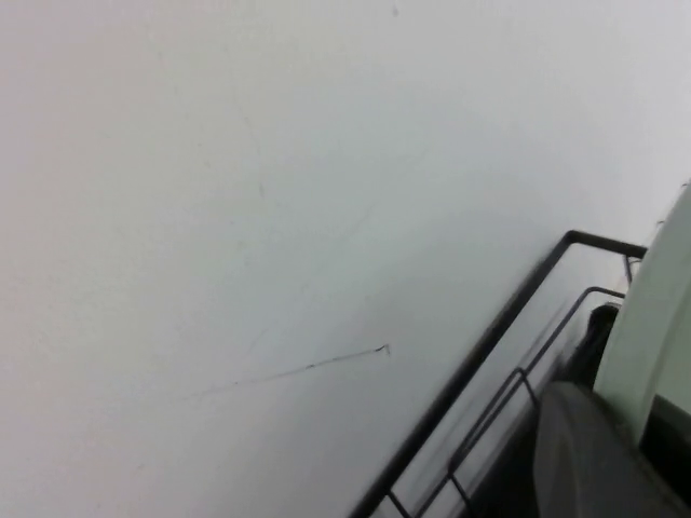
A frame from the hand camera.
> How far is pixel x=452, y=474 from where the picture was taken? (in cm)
Somewhere near 45.1 cm.
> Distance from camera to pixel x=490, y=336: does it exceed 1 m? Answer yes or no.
no
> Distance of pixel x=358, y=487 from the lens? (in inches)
Roughly 15.3 in from the viewpoint.
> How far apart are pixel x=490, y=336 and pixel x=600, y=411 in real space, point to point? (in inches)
roughly 14.0 in
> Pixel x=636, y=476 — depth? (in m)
About 0.083 m from the camera.
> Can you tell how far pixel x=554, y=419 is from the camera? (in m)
Maybe 0.111 m.
